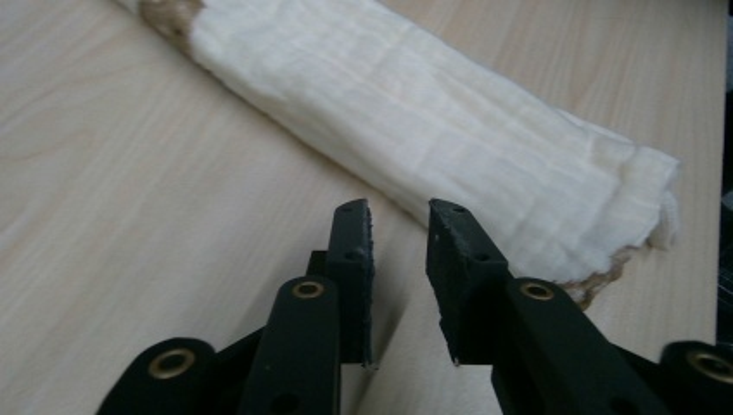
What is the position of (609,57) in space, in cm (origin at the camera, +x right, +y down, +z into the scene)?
(11.8, -7.3, 18.1)

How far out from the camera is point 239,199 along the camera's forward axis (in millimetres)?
134

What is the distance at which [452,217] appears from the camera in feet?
0.298

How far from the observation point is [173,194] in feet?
0.434

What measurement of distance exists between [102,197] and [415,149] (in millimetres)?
112

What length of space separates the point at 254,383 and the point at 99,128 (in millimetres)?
134

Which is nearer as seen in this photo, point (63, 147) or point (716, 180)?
point (63, 147)

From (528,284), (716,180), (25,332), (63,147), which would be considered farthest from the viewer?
(716,180)

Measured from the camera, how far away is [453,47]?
17.3 centimetres

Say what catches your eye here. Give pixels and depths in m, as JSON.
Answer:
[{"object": "cloth", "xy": [433, 111], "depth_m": 0.148}]

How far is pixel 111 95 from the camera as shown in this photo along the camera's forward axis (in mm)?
145

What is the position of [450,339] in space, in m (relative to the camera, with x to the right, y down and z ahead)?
(0.018, 0.029, 0.081)

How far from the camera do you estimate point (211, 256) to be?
125 mm

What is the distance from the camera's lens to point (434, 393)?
115 millimetres

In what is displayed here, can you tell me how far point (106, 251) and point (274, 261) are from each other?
5.5 cm

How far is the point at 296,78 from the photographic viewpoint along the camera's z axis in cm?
14.6

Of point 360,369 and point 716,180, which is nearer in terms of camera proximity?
point 360,369

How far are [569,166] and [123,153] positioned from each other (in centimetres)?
16.2
